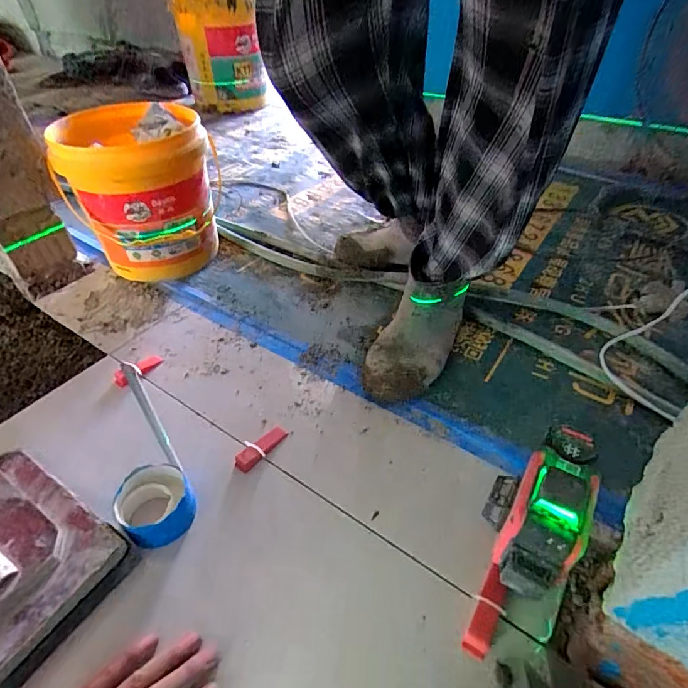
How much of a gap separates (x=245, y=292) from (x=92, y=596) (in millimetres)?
498

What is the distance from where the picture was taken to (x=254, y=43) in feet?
4.330

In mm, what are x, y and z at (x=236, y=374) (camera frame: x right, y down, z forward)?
(-157, 45, 641)

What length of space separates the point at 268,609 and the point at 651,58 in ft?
4.298

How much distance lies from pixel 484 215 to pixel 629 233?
645mm

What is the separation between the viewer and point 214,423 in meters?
0.578

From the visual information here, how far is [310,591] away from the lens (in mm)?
434

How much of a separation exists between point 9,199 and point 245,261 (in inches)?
14.66

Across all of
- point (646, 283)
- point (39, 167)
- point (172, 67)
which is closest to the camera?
point (39, 167)

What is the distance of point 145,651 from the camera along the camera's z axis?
38.4 cm

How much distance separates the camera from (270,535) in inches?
18.77

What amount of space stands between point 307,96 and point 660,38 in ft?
3.139

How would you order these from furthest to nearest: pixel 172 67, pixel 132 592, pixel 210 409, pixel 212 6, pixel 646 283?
pixel 172 67 > pixel 212 6 > pixel 646 283 > pixel 210 409 > pixel 132 592

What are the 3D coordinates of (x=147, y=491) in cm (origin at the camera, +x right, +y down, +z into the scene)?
(-22.1, 16.6, 49.0)

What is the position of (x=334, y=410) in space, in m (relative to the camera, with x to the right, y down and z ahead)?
(-0.012, 0.089, 0.591)

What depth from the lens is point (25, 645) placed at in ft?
1.205

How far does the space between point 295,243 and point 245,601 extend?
0.642 meters

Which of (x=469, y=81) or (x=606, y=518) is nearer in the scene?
(x=469, y=81)

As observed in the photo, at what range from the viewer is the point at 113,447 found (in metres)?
0.560

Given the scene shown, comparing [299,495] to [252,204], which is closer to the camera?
[299,495]

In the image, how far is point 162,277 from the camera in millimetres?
799

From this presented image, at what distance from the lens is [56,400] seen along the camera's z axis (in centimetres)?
60.8

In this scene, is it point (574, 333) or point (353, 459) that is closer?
point (353, 459)
